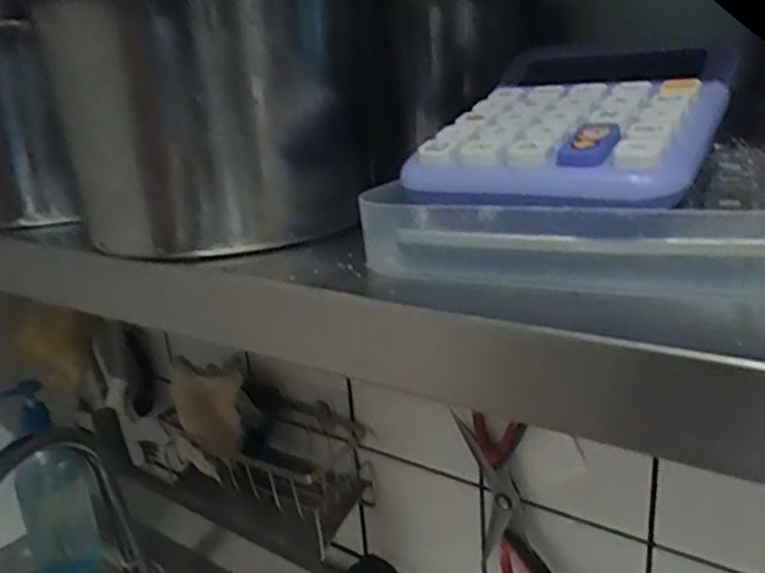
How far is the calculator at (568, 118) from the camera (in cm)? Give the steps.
Edge pixels: (425, 141), (713, 139)
Physical size ≈ 10.2 cm
Size in the image = √((713 - 425)² + (141 - 139)²) = 288 px
Focal length ≈ 660 px
Distance = focal length × physical size / size in the image = 660 × 10.2 / 288 = 23.4 cm
